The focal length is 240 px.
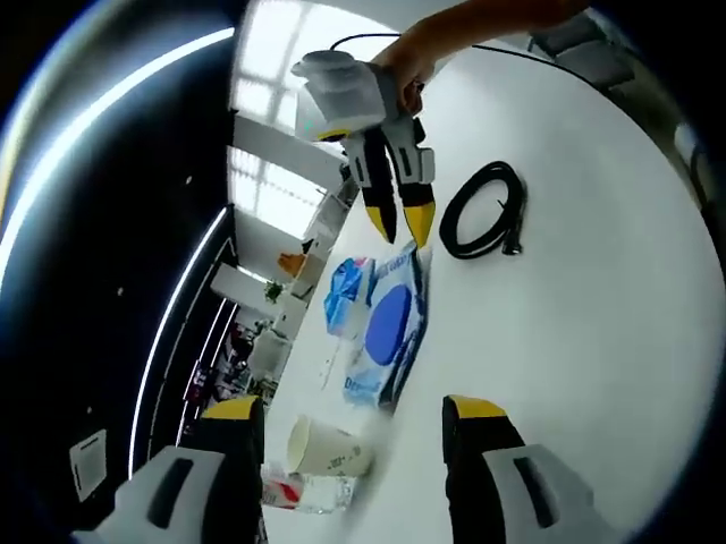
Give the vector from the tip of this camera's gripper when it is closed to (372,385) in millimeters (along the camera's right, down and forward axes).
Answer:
(19, 74, 156)

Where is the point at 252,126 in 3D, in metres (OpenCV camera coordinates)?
(-1.557, -2.318, 2.650)

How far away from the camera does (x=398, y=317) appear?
0.303 m

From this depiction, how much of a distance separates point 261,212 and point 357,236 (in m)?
4.626

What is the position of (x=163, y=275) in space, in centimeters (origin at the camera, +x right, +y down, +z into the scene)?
(-342.7, -17.4, 315.4)

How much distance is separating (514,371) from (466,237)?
0.571ft

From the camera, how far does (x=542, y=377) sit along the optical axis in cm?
11.6

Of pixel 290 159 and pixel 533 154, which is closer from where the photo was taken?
pixel 533 154

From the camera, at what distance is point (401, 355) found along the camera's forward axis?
265 mm

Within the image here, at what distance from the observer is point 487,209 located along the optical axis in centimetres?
24.6

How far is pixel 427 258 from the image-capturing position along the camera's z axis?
0.330m

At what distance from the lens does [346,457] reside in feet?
0.686

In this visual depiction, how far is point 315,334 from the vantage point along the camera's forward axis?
71.2 cm

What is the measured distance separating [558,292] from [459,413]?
0.121 meters

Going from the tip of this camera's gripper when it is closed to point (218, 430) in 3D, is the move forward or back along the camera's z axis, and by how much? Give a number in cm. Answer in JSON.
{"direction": "back", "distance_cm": 5.5}

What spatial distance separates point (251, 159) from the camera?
132.05 inches

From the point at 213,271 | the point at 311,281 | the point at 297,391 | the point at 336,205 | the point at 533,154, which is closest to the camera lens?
the point at 533,154

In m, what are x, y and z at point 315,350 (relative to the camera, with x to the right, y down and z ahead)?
(-0.122, 0.180, 0.642)

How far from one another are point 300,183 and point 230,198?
205.1 centimetres

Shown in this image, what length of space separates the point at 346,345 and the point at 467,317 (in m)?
0.293

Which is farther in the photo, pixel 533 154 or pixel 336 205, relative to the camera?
pixel 336 205

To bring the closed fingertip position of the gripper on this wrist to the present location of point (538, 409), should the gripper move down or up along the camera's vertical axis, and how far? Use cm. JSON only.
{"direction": "down", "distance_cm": 3.0}

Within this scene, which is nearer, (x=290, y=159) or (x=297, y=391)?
(x=297, y=391)

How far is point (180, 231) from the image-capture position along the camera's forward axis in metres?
3.222

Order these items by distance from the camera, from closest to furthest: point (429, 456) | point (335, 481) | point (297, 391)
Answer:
point (429, 456)
point (335, 481)
point (297, 391)

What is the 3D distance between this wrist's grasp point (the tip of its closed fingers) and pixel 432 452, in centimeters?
12.2

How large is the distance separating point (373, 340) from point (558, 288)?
0.247 m
